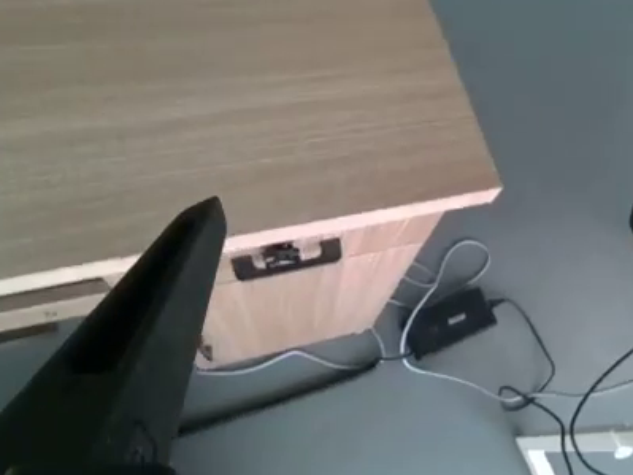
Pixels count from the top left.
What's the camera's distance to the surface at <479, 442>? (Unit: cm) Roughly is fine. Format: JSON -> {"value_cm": 107}
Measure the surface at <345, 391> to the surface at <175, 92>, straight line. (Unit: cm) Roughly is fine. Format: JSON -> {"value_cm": 79}
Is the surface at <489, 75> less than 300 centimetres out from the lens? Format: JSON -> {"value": true}
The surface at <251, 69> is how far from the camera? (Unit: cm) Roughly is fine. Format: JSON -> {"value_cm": 50}
